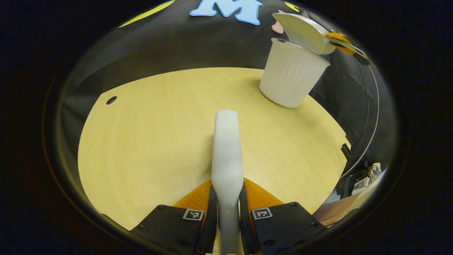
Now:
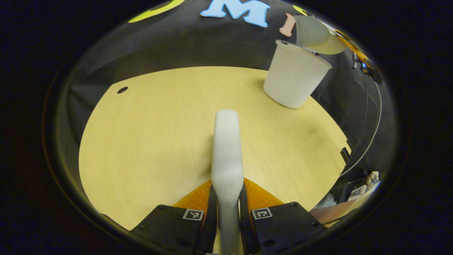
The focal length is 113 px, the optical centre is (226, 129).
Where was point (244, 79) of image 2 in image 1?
[238, 80]
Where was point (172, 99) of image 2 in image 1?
[164, 106]
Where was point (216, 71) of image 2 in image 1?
[208, 72]
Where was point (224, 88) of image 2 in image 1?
[219, 91]
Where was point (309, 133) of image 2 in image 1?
[310, 132]
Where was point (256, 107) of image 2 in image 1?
[254, 109]
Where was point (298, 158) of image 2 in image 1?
[301, 160]
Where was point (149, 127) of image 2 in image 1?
[143, 140]
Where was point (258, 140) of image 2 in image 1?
[260, 146]
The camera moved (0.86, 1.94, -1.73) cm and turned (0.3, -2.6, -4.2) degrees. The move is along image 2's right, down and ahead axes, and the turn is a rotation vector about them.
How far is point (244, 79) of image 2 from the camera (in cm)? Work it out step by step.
Same point in image 1: (238, 80)
Lens distortion: too large to triangulate
Estimated depth ≈ 43.4 cm
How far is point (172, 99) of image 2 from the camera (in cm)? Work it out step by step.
Same point in image 1: (164, 106)
Lens distortion: too large to triangulate
Estimated depth ≈ 29.4 cm
